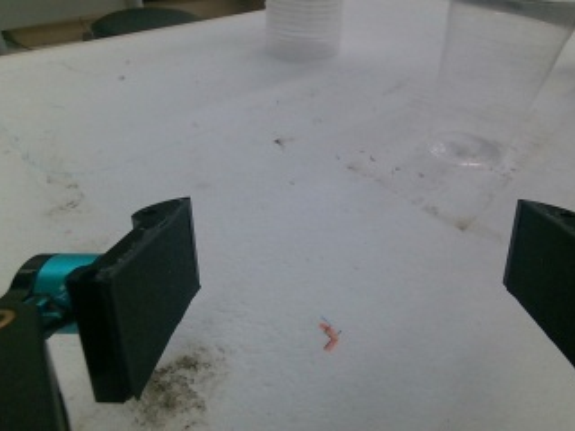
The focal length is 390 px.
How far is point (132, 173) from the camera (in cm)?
21.0
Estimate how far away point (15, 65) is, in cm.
30.8
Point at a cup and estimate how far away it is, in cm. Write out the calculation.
Pixel: (304, 22)
Edges: (266, 30), (340, 30)
Size in pixels = 340 - 266 = 74 px
Actual size ≈ 6.6 cm
Distance from the camera = focal length · actual size / size in pixels = 390 · 6.6 / 74 = 34.8 cm
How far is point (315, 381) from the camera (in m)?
0.128
